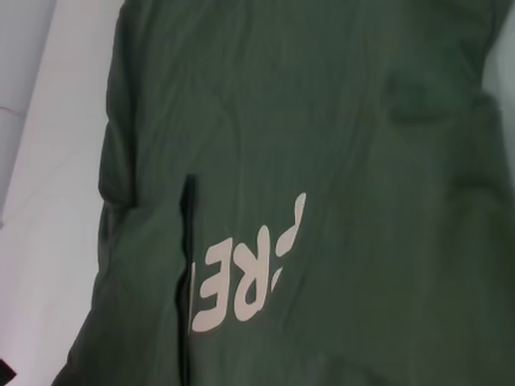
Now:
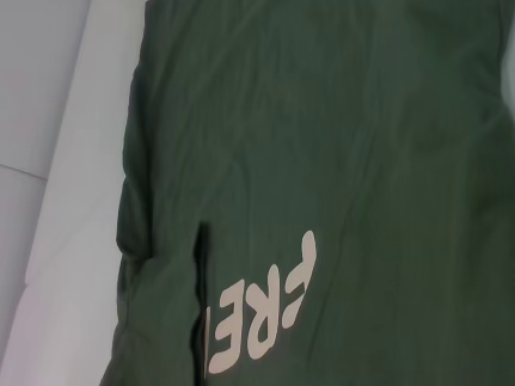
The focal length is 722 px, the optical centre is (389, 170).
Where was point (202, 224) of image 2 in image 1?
[189, 176]
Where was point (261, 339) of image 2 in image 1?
[248, 301]
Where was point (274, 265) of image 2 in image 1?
[264, 226]
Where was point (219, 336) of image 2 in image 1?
[204, 294]
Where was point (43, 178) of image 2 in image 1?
[21, 114]
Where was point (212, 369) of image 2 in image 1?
[195, 327]
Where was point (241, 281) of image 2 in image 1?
[230, 239]
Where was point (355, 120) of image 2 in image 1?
[355, 79]
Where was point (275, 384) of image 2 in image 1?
[262, 349]
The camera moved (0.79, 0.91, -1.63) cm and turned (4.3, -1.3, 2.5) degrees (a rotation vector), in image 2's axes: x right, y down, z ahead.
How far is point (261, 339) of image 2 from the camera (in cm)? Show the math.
Same point in image 1: (248, 301)
Lens distortion: small
With the camera's turn undone = (248, 301) rotated by (-4.3, 1.3, -2.5) degrees = (270, 363)
Shift in y = 363 - 339 = 24 px
Pixels from centre = 363 - 170 = 193 px
Depth = (focal length × move down - pixels from centre × move ahead) / shift = (722 × 0.91 - 193 × (-1.63)) / 24 = (657.02 - (-314.59)) / 24 = 971.61 / 24 = 40.5 cm
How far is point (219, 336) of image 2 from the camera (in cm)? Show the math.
Same point in image 1: (204, 294)
Lens distortion: small
With the camera's turn undone = (204, 294) rotated by (-4.3, 1.3, -2.5) degrees = (225, 358)
Shift in y = 358 - 336 = 22 px
Pixels from centre = 358 - 170 = 188 px
Depth = (focal length × move down - pixels from centre × move ahead) / shift = (722 × 0.91 - 188 × (-1.63)) / 22 = (657.02 - (-306.44)) / 22 = 963.46 / 22 = 43.8 cm
